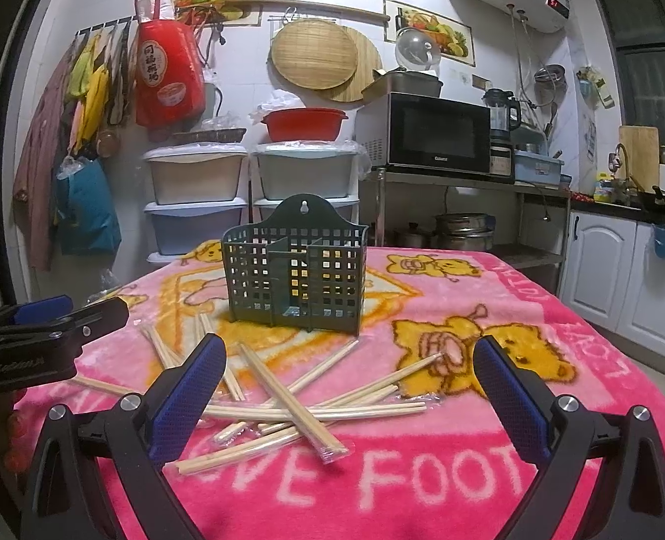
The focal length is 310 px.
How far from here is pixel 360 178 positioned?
990 mm

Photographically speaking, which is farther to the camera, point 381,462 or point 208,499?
point 381,462

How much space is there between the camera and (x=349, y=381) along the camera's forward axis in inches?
10.71

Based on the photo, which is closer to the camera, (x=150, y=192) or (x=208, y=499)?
(x=208, y=499)

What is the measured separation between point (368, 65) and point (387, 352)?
51.35 inches

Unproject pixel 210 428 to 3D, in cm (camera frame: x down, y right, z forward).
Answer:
(12.4, -9.6, 20.1)

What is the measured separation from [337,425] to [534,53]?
243.2cm

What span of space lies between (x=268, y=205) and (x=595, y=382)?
2.881ft

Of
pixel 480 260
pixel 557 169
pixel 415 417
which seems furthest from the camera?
pixel 557 169

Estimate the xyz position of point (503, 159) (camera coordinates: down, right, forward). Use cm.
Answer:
(-46.1, 71.9, 107.5)

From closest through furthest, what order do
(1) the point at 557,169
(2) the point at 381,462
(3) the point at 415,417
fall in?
(2) the point at 381,462 < (3) the point at 415,417 < (1) the point at 557,169

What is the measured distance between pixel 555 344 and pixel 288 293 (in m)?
0.343

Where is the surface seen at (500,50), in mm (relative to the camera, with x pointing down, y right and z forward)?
(-1359, 1031, 1311)

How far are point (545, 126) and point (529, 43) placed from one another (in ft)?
2.104

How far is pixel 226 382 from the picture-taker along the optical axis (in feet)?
0.837

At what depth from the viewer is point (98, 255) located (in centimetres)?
99.2

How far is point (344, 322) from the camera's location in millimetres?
361

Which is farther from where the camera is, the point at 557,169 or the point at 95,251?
the point at 557,169

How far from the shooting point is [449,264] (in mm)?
664

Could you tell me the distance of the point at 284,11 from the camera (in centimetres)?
98.9

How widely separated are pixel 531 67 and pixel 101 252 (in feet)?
8.785

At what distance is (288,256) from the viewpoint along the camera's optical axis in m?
0.347

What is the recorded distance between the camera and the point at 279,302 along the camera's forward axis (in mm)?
372
